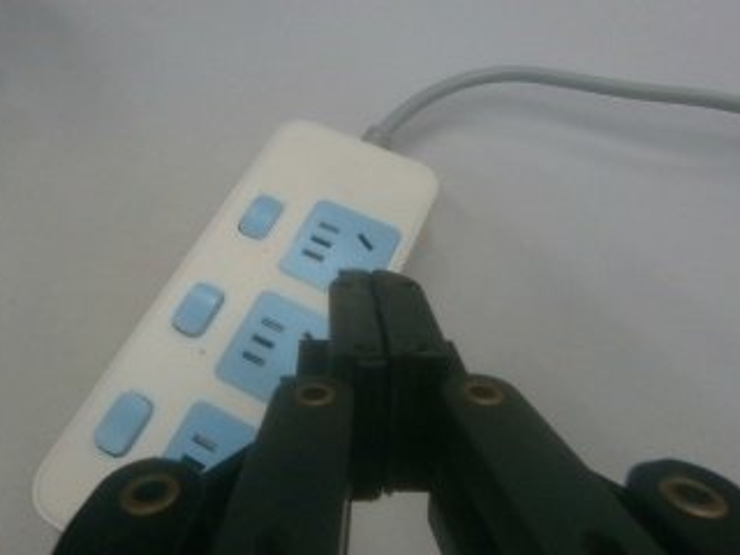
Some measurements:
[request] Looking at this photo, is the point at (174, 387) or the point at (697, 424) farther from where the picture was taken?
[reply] The point at (697, 424), it's more distant.
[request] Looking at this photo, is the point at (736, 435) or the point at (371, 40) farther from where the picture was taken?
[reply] The point at (371, 40), it's more distant.
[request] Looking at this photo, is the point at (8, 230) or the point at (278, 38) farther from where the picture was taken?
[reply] The point at (278, 38), it's more distant.
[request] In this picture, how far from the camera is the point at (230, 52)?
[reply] The point at (230, 52) sits about 26.1 cm away.
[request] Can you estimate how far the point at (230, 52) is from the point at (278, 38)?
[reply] Estimated: 2.8 cm.
